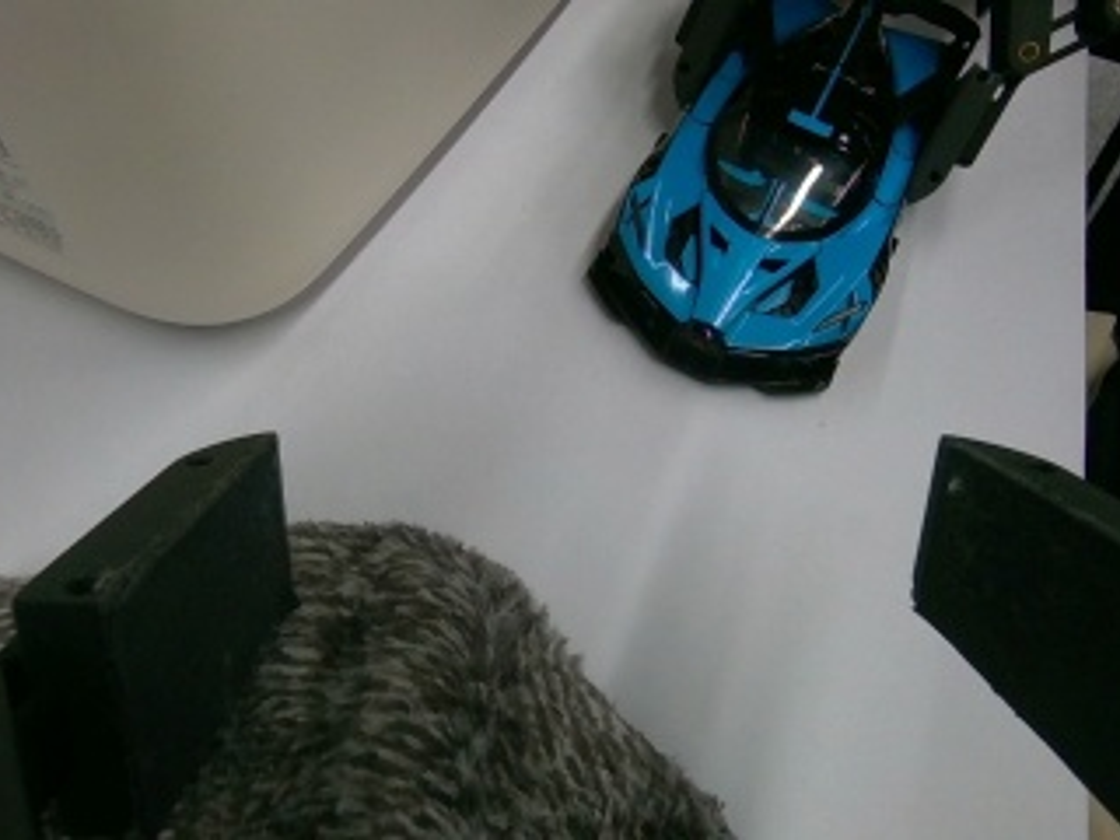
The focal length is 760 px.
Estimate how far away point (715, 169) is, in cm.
19.5
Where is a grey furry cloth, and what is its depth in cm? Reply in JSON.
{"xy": [425, 726], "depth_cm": 9.2}
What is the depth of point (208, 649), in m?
0.07
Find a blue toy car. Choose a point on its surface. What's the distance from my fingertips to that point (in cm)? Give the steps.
Where the fingertips would meet: pixel (600, 470), depth ≈ 11.4 cm
Blue toy car: pixel (740, 267), depth ≈ 18.3 cm
Forward = object depth - fingertip depth = 18.3 - 11.4 = 6.9 cm
Right of the fingertips ≈ 4.0 cm
Down from the fingertips ≈ -4.4 cm
Straight-line distance = sqrt(forward^2 + right^2 + down^2) = sqrt(6.9^2 + 4.0^2 + (-4.4)^2) = 9.1 cm
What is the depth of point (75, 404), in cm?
16.9
